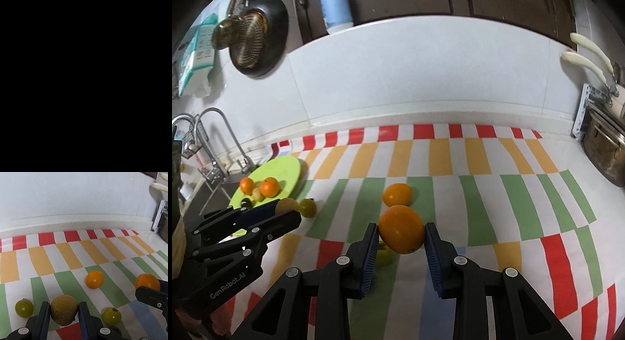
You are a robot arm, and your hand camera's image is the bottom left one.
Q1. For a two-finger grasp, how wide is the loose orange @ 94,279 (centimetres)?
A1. Roughly 3.4 cm.

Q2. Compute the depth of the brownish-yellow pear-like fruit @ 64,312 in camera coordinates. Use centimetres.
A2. About 10.8 cm.

